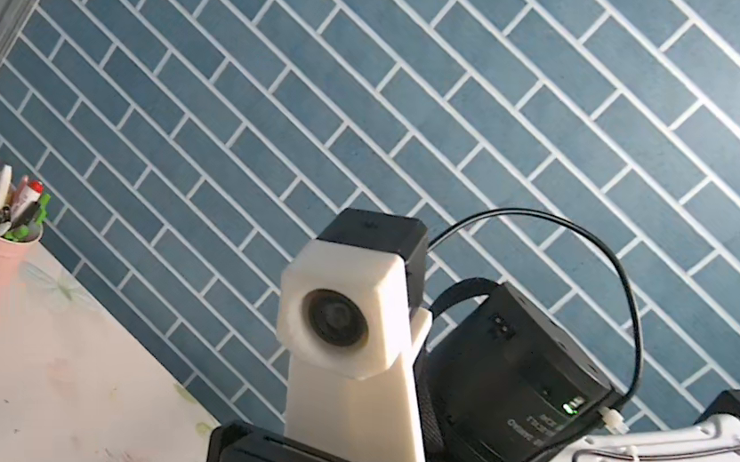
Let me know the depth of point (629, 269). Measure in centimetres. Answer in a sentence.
I'd say 73.9 cm.
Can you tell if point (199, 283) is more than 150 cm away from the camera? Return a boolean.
False
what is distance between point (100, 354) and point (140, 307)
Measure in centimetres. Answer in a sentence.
The distance is about 12.4 cm.
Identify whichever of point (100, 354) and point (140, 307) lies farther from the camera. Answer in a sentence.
The farther one is point (140, 307).
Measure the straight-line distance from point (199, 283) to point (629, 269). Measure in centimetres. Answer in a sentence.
The distance is about 50.1 cm.
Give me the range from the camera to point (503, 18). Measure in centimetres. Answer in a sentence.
Its depth is about 69.7 cm.
